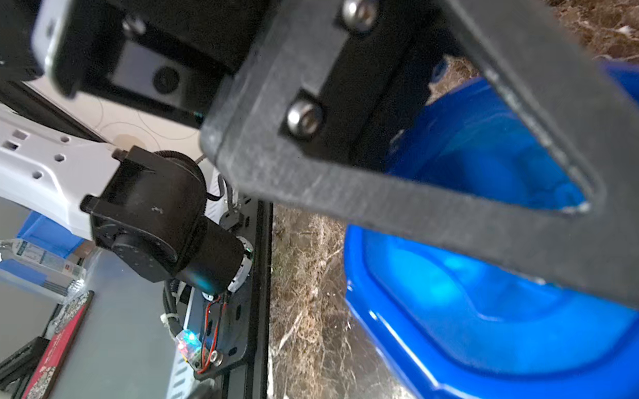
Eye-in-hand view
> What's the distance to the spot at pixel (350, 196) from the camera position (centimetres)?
6.5
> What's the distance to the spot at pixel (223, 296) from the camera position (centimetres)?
35.3
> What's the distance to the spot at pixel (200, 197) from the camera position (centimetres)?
31.9
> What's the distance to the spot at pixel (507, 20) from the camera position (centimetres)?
5.4
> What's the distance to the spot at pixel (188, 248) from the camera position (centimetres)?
31.8
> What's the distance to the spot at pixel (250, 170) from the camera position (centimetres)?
7.1
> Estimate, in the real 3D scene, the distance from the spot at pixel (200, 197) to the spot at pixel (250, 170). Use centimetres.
26.4
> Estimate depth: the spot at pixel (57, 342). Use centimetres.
57.2
